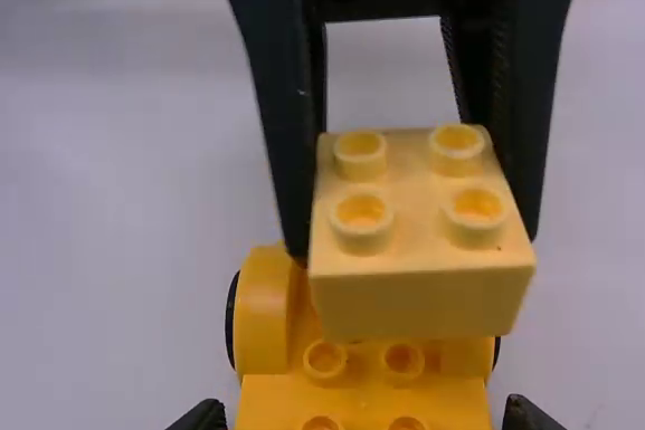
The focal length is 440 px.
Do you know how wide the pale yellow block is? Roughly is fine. 3 centimetres
